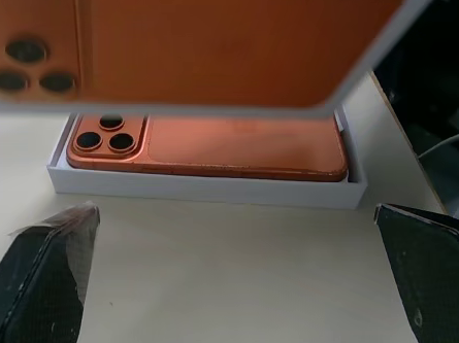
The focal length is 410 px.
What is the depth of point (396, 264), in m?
0.10
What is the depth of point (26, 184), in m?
0.24
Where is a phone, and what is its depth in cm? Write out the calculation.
Position in the image: (247, 147)
Opposite edges: (68, 146), (343, 149)
Size in pixels = √((343 − 68)² + (149 − 146)²) = 275 px
Actual size ≈ 16.0 cm
Distance = focal length × actual size / size in pixels = 410 × 16.0 / 275 = 23.9 cm
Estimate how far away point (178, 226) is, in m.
0.22
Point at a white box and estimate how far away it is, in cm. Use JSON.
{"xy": [70, 180], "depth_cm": 23.3}
